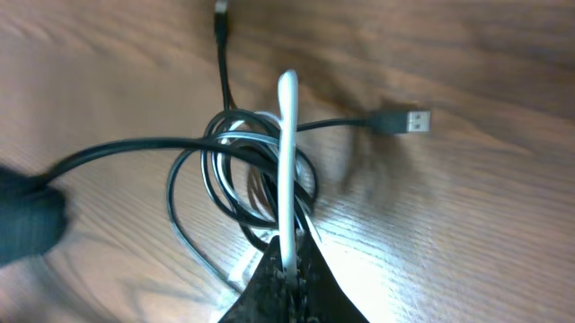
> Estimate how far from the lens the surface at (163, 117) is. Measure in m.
approximately 0.26 m
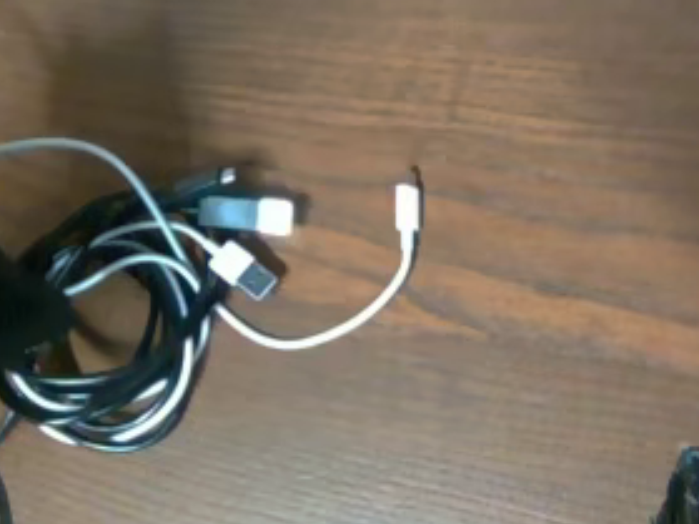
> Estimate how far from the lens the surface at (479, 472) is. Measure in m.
approximately 0.29 m
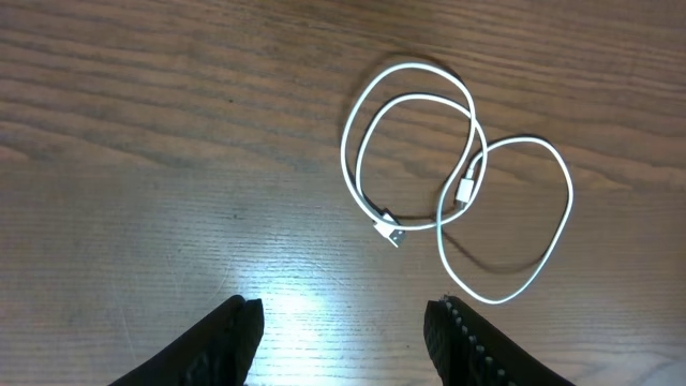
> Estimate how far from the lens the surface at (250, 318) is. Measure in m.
approximately 0.10 m
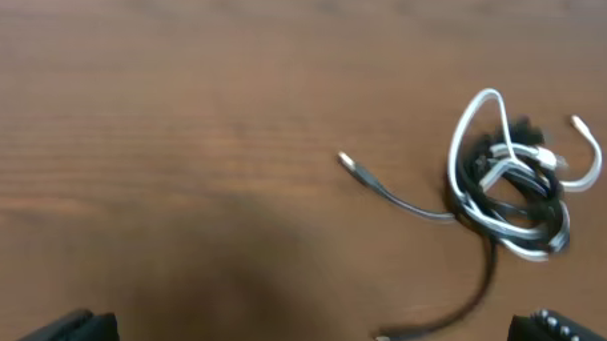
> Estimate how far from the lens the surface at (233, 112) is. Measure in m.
approximately 0.37 m
